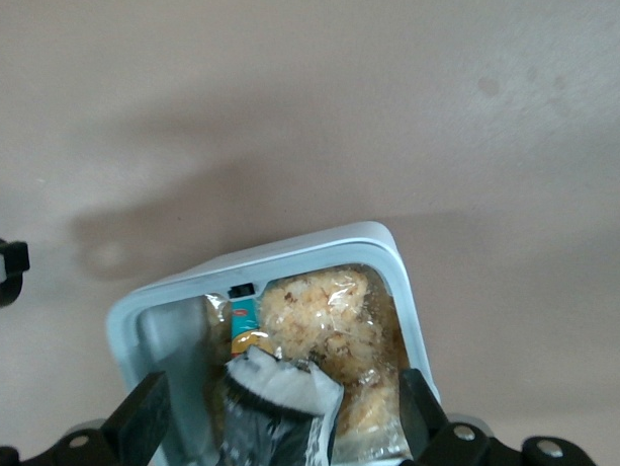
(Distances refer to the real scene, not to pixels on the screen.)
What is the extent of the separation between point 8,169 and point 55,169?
0.046 m

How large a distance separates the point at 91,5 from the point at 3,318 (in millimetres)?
278

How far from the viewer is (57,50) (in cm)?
30.4

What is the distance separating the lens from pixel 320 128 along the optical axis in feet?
0.903

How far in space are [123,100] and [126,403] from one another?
0.250 m

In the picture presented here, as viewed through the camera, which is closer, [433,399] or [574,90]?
[433,399]

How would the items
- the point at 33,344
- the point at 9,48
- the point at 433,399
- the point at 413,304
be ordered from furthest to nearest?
the point at 33,344, the point at 9,48, the point at 413,304, the point at 433,399

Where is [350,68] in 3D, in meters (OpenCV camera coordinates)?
(0.027, -0.112, 0.266)

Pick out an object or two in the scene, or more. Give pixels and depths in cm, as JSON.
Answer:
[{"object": "crumpled black snack wrapper", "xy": [273, 420], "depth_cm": 17.1}]

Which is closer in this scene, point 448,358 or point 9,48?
point 448,358

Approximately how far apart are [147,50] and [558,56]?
0.282 m

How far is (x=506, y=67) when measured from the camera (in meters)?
0.248

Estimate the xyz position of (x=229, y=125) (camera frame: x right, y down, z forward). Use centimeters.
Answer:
(-5.9, -7.9, 28.7)

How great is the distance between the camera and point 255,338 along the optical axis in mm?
214

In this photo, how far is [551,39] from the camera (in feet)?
0.791

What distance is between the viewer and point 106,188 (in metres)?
0.312

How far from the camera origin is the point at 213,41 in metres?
0.280

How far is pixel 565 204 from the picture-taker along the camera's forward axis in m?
0.253
